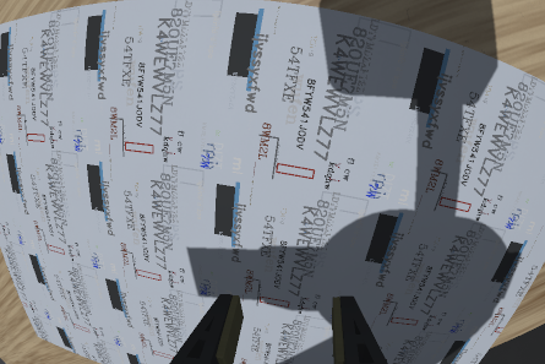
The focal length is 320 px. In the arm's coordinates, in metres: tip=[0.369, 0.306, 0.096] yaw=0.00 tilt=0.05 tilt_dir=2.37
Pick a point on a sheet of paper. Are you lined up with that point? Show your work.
Sheet of paper: pixel (275, 189)
Going straight down, the gripper lands at: (292, 266)
Gap right in the image ≈ -0.004 m
Gap up in the image ≈ 0.033 m
Image right, in the arm's axes = (cos(yaw), sin(yaw)) = (cos(0.00), sin(0.00)) = (1.000, 0.000)
Image up, in the arm's axes = (-sin(yaw), cos(yaw)) = (0.000, 1.000)
Move = gap right × image right + gap up × image up = -0.004 × (1.000, 0.000) + 0.033 × (0.000, 1.000) = (-0.004, 0.033) m
Target = tip + move = (0.369, 0.306) + (-0.004, 0.033) = (0.365, 0.339) m
Distance to move = √((-0.004)² + 0.033²) = 0.033 m
Lined up (within 0.02 m)? 0.033 ≥ 0.02, so no
